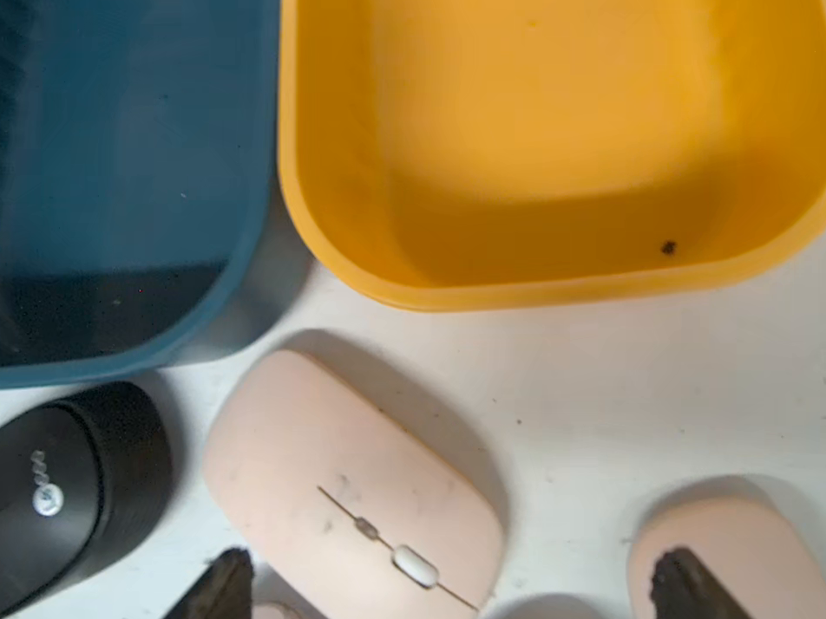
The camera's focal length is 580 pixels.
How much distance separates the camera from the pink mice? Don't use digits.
Eighteen centimetres
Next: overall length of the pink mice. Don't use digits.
Eleven centimetres
